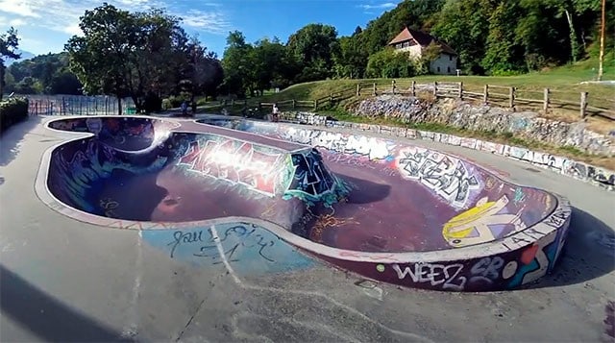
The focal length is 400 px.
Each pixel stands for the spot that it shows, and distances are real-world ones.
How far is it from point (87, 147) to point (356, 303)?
55.3ft

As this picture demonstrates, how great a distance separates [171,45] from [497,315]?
1547 inches

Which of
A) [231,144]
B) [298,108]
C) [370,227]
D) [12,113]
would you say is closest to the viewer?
[370,227]

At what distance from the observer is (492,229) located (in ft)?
38.6

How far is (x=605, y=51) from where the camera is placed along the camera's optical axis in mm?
41562

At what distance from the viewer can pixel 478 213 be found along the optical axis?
13383 mm

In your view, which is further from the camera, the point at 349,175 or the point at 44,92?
the point at 44,92

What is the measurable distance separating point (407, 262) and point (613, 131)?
595 inches

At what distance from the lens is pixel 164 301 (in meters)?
6.04

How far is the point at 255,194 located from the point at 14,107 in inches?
828

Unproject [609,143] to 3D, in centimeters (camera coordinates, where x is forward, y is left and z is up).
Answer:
(1619, -1231, 114)

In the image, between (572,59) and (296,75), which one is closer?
(572,59)

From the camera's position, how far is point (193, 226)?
8453 millimetres

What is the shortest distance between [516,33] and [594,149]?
40445mm

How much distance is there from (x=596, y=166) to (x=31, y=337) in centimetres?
1748

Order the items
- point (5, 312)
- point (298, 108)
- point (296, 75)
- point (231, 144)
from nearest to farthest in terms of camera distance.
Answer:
point (5, 312) < point (231, 144) < point (298, 108) < point (296, 75)

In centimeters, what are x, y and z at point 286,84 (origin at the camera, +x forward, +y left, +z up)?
(6312, 328, 1389)

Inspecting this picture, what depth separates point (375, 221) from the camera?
13.6 m

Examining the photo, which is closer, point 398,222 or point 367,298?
point 367,298

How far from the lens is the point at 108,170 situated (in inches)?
746

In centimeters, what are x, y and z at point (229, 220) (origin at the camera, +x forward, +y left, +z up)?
(880, 174, -109)

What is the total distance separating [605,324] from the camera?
20.5 feet

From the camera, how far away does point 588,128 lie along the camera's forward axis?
17578 mm
